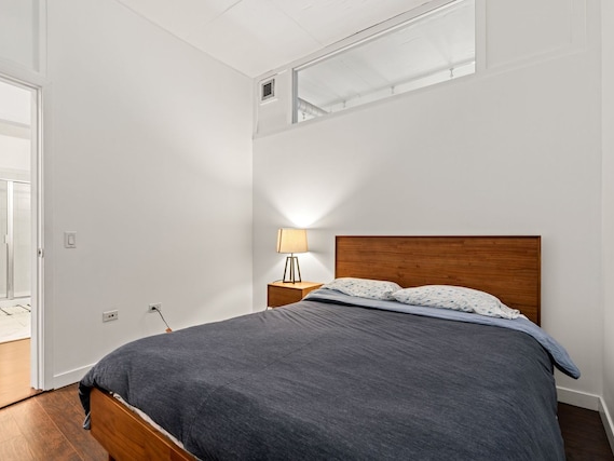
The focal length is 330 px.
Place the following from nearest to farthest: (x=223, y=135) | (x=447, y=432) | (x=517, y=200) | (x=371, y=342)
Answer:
1. (x=447, y=432)
2. (x=371, y=342)
3. (x=517, y=200)
4. (x=223, y=135)

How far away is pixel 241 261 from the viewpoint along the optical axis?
3.94m

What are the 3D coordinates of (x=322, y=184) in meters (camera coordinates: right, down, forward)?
(0.15, -0.48, 3.44)

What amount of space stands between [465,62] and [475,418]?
271 cm

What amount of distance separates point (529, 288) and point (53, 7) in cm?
392

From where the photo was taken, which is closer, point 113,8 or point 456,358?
point 456,358

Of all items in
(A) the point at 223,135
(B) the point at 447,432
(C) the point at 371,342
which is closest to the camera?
(B) the point at 447,432

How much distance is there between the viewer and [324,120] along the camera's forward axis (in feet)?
11.2

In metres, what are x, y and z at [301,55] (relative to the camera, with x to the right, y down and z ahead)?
(-0.06, -1.90, 3.59)

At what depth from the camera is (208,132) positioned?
141 inches

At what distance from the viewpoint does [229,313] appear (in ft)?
12.4

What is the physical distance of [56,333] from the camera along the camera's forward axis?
2.38 meters

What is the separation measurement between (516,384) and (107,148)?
122 inches

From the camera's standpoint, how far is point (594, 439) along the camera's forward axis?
5.97ft

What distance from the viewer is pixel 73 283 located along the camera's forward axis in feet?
8.15

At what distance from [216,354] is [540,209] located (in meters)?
2.26

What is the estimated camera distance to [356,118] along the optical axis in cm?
318

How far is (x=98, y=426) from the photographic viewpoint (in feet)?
4.89

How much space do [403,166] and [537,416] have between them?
2.16 meters

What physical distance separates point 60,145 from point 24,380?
1803mm

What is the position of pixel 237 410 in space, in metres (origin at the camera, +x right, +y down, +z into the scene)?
(-0.21, 0.55, 1.00)

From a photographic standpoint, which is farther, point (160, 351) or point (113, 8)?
point (113, 8)

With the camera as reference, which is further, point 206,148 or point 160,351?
point 206,148
